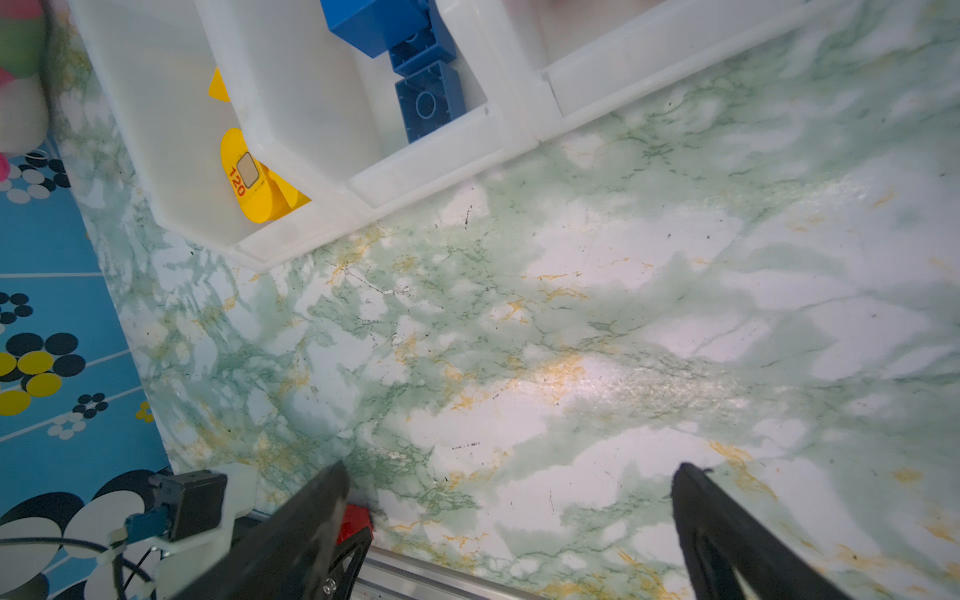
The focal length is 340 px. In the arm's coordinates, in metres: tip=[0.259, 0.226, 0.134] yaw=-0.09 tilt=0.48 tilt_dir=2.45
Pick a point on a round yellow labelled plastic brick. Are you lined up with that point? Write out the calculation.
Round yellow labelled plastic brick: pixel (258, 192)
Going straight down, the gripper lands at: (581, 340)
Offset right in the picture ≈ -0.228 m
Offset up in the picture ≈ 0.086 m
Picture right, in the arm's axes = (cos(yaw), sin(yaw)) = (cos(-0.09), sin(-0.09)) = (0.996, -0.090)
Picture up, in the arm's axes = (-sin(yaw), cos(yaw)) = (0.090, 0.996)
Move = offset right * picture right + offset up * picture up = -0.228 * (0.996, -0.090) + 0.086 * (0.090, 0.996) = (-0.219, 0.106) m
New position = tip + move = (0.259, 0.226) + (-0.219, 0.106) = (0.040, 0.332) m
Length of the move = sqrt((-0.219)^2 + 0.106^2) = 0.243 m
Lined up (within 0.02 m)? 0.243 >= 0.02, so no
